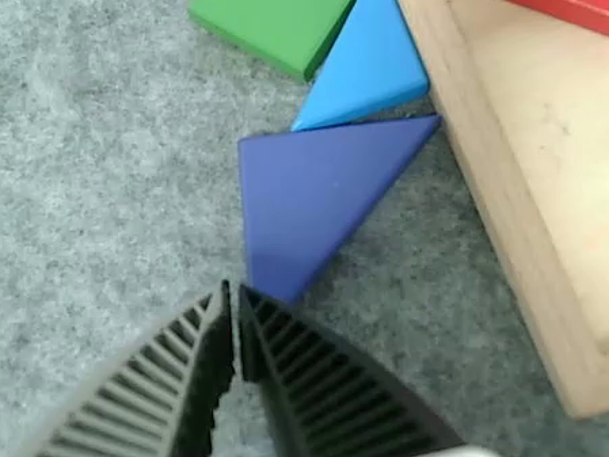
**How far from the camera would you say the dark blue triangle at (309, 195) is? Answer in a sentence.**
From the lens, the dark blue triangle at (309, 195) is about 13.8 cm away.

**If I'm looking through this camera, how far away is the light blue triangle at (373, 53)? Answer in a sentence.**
The distance between the lens and the light blue triangle at (373, 53) is 14.3 cm.

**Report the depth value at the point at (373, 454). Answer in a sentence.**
The camera is separated from the point at (373, 454) by 8.2 cm.

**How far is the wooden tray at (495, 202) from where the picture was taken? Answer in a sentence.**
The camera depth at the wooden tray at (495, 202) is 13.2 cm.

